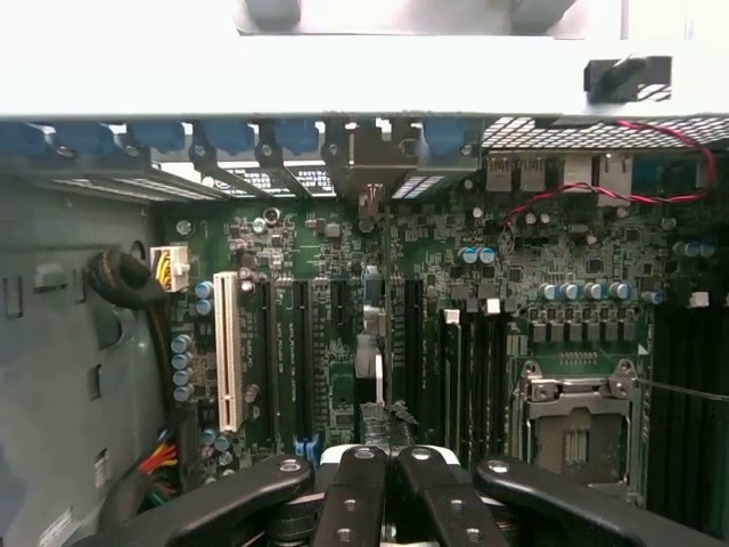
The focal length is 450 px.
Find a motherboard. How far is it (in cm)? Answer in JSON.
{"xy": [490, 313], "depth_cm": 23.5}
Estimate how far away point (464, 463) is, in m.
0.255
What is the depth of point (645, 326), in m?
0.255
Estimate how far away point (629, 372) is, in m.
0.257
